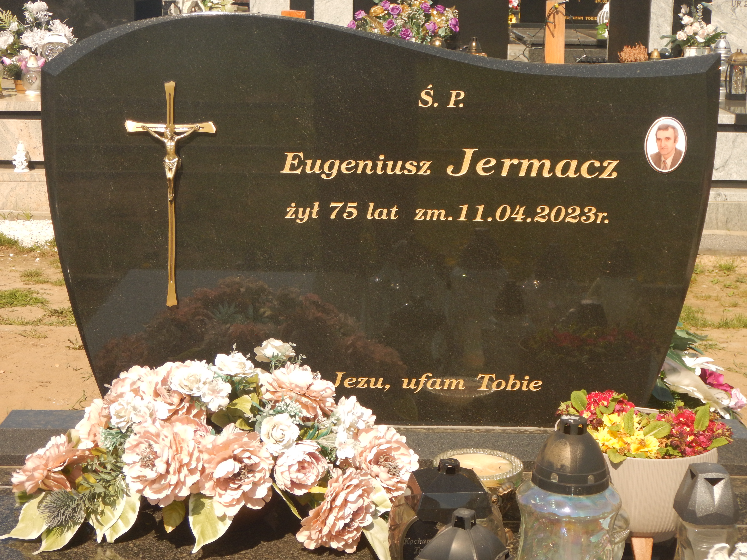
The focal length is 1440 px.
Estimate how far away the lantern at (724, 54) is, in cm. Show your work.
Opposite edges: (715, 42), (724, 94)
Real size ~ 26.5 cm
Apparent size = sqrt((724 - 715)**2 + (94 - 42)**2) = 53 px
Distance = focal length * real size / apparent size = 1440 * 26.5 / 53 = 720.0 cm
